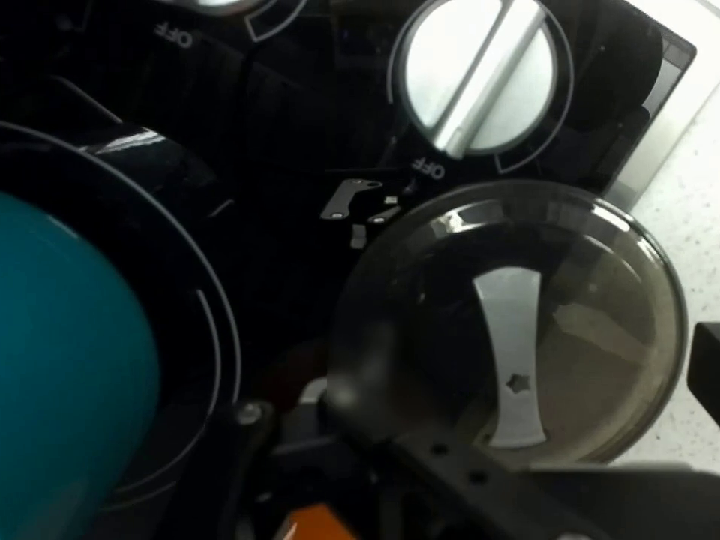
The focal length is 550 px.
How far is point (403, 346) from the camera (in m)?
0.172
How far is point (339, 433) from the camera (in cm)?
10.8
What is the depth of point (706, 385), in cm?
15.0
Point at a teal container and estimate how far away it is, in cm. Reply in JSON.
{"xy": [54, 346], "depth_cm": 12.3}
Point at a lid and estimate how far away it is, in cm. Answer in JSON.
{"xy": [511, 310], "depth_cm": 15.9}
